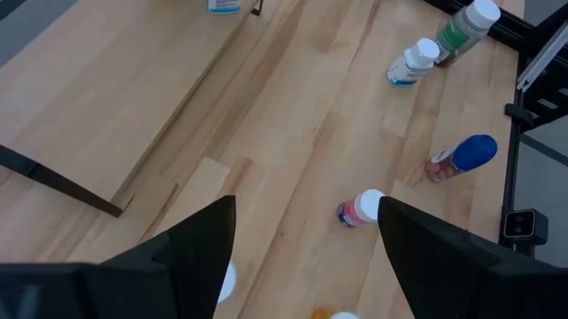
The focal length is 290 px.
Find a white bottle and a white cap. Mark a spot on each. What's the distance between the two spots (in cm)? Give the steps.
White bottle: at (413, 65), depth ≈ 46.9 cm
White cap: at (480, 18), depth ≈ 48.0 cm
Offset in the image plane ≈ 14.6 cm
Depth offset = 48.0 - 46.9 = 1.1 cm
Straight-line distance = √(offset in the image plane² + depth offset²) = √(14.6² + 1.1²) = 14.6 cm
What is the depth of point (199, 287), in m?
0.072
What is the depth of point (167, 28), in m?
0.406
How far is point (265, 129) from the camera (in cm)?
43.7
